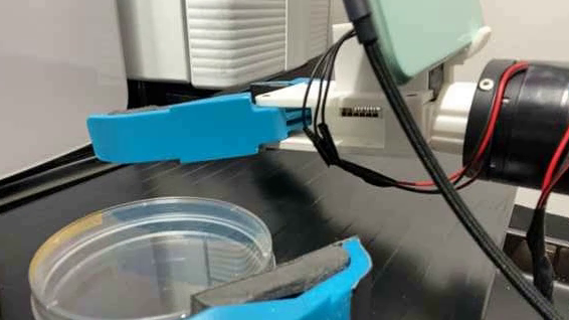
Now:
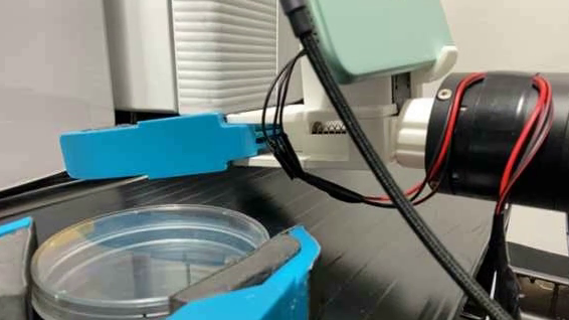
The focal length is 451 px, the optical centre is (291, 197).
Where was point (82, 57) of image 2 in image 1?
[95, 29]
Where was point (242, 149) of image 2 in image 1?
[274, 132]
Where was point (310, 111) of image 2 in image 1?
[345, 95]
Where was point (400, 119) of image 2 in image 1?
[437, 105]
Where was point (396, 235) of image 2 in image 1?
[422, 214]
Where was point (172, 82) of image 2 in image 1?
[184, 51]
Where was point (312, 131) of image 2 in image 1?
[342, 113]
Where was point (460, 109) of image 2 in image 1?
[503, 100]
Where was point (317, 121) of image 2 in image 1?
[350, 105]
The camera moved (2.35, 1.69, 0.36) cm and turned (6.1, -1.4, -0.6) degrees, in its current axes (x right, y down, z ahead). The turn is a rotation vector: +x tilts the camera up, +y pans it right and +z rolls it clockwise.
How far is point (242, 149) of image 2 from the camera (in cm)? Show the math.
Match in image 1: (274, 132)
Lens distortion: small
Without the rotation = (274, 132) rotated by (-6.1, 1.4, 0.6) degrees = (286, 180)
Disparity in x = 286 - 242 = 44 px
Pixels from centre = 286 - 291 = -5 px
Depth = (focal length * move right - pixels from centre * move ahead) / disparity = (451 * 2.35 - (-5) * 0.36) / 44 = (1059.85 - (-1.8)) / 44 = 1061.65 / 44 = 24.1 cm
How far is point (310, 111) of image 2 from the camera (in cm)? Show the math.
Match in image 1: (345, 95)
Lens distortion: small
Without the rotation = (345, 95) rotated by (-6.1, 1.4, 0.6) degrees = (356, 145)
Disparity in x = 356 - 310 = 46 px
Pixels from centre = 356 - 291 = 65 px
Depth = (focal length * move right - pixels from centre * move ahead) / disparity = (451 * 2.35 - 65 * 0.36) / 46 = (1059.85 - 23.4) / 46 = 1036.45 / 46 = 22.5 cm
